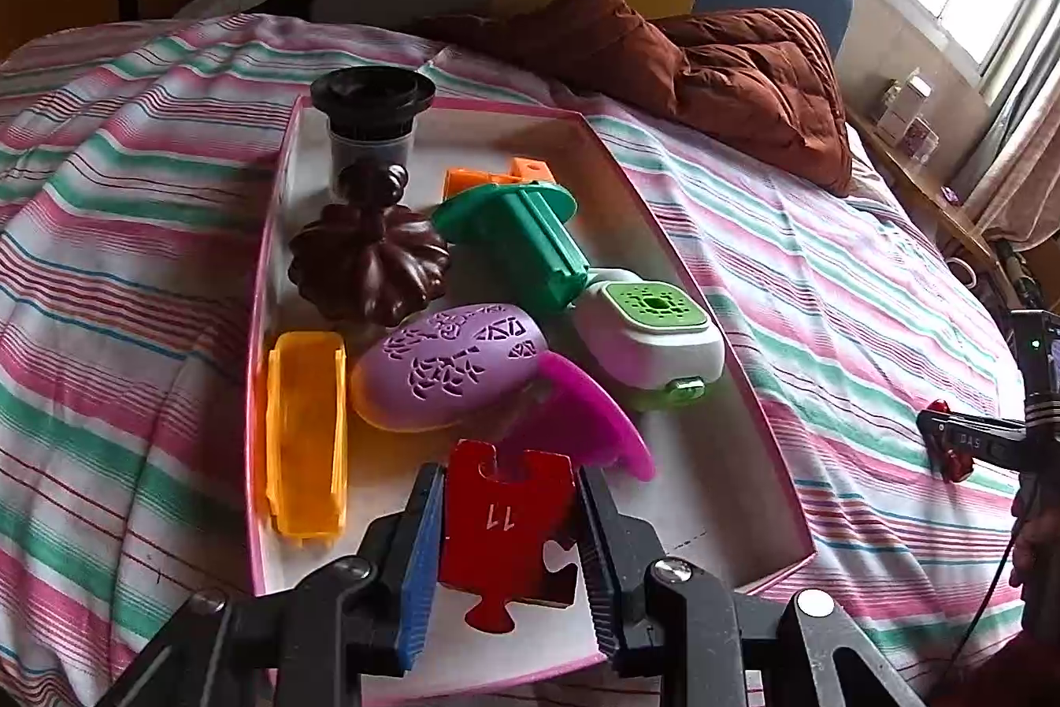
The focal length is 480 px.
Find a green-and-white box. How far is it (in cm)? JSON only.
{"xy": [650, 336], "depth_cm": 16.3}
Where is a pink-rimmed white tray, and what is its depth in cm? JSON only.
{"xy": [722, 482], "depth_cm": 18.8}
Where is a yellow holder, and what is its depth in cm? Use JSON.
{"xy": [305, 430], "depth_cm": 14.2}
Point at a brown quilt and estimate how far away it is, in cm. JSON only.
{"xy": [733, 76], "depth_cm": 41.2}
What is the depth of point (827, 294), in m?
0.334
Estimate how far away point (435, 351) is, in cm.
16.0
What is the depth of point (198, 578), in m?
0.120
